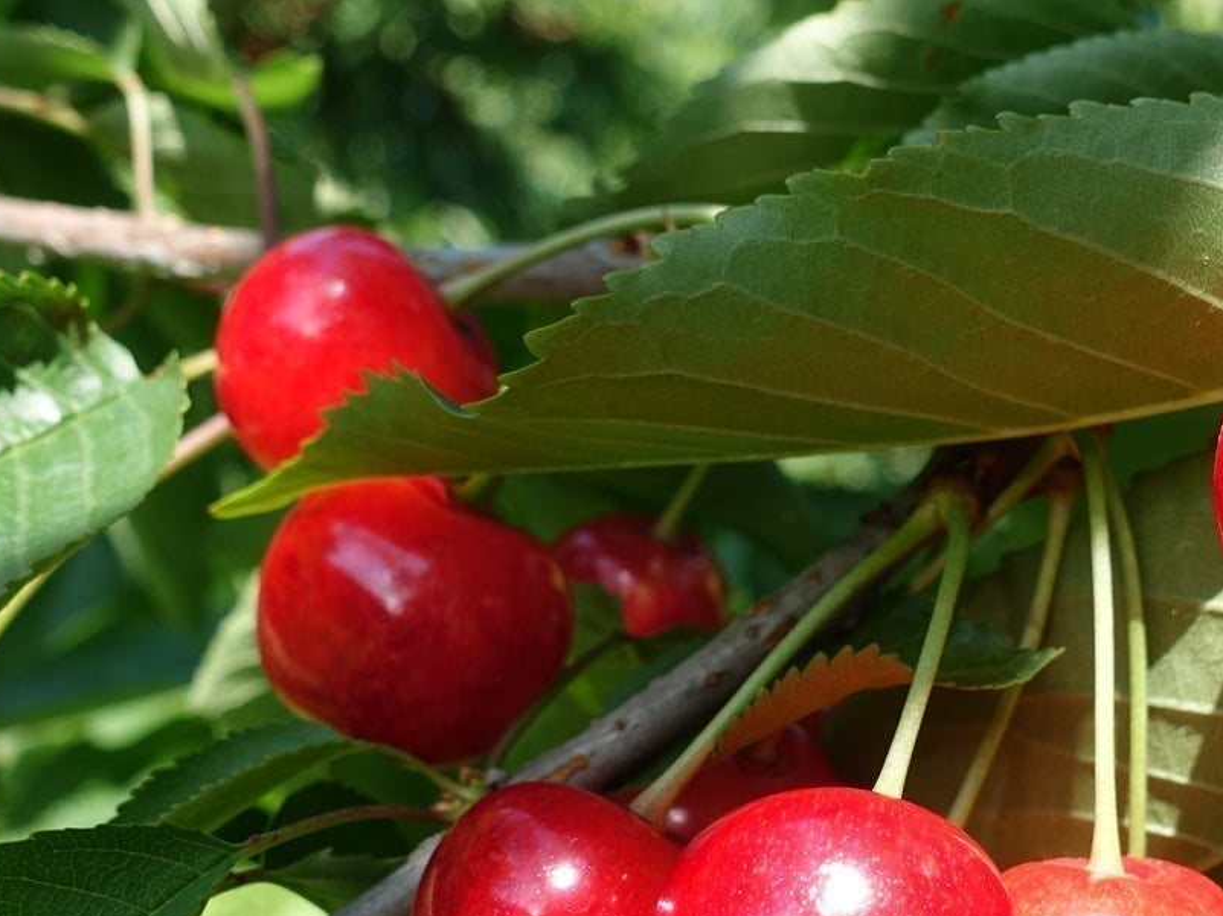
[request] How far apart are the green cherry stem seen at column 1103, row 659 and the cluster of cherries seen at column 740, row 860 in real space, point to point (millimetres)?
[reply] ~28 millimetres
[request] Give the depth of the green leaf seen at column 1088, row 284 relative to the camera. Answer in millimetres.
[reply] About 152 millimetres from the camera.
